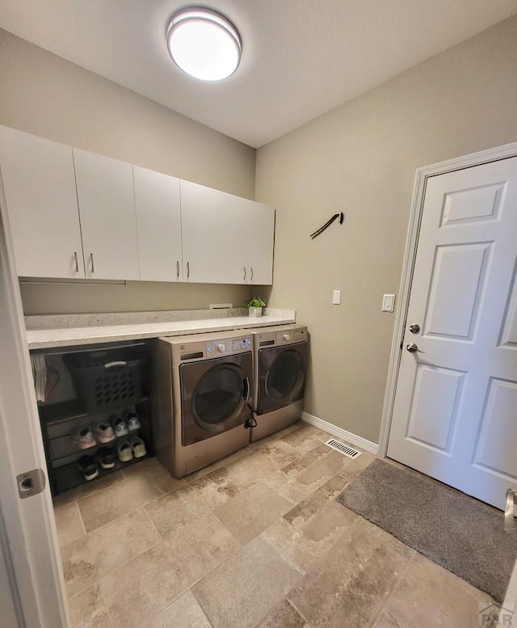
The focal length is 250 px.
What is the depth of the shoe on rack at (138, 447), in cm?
188.1
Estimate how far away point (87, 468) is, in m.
1.670
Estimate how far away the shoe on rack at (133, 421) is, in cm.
190.1
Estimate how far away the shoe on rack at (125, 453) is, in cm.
182.8
